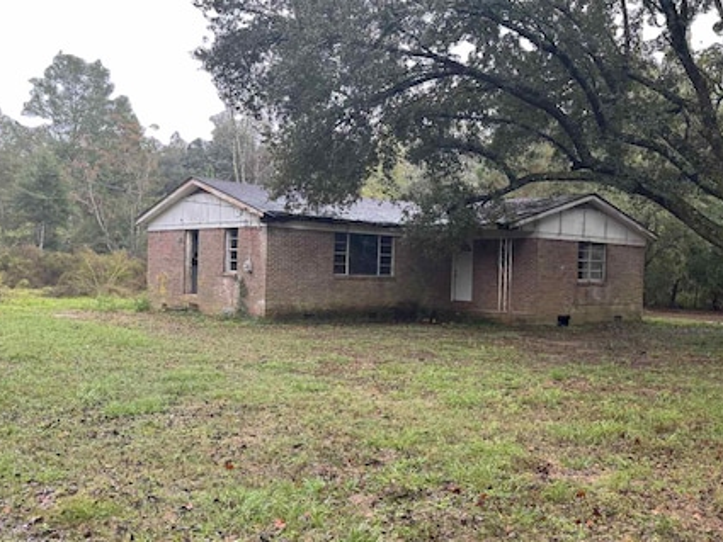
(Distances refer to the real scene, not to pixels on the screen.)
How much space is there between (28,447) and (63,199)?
119 feet

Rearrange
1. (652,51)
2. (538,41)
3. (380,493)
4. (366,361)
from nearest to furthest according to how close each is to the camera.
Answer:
(380,493) → (366,361) → (538,41) → (652,51)

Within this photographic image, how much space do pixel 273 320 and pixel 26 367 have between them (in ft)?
26.8

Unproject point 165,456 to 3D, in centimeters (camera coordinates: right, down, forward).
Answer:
(-145, 138, 547)

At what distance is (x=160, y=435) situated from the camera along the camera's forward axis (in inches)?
238

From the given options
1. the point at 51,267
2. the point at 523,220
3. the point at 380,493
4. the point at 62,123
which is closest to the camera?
the point at 380,493

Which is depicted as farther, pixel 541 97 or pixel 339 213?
pixel 339 213

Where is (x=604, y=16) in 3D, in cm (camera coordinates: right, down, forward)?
(458, -481, 1325)

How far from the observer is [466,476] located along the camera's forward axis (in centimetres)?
487

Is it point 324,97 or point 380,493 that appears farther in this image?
point 324,97

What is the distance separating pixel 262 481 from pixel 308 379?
3938 mm

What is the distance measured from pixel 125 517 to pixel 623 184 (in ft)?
38.9

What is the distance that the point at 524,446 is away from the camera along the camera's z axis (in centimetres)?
570

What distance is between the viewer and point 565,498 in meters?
4.46

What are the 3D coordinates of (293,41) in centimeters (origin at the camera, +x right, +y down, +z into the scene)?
(-112, -383, 1210)

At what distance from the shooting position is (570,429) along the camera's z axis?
6240mm

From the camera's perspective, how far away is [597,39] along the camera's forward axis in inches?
501

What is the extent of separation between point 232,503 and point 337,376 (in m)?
4.76

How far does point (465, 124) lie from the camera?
51.9ft

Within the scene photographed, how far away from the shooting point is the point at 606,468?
5.13 metres

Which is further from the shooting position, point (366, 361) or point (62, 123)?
point (62, 123)

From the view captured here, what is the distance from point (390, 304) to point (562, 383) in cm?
1067

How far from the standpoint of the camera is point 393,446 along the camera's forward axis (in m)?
5.68
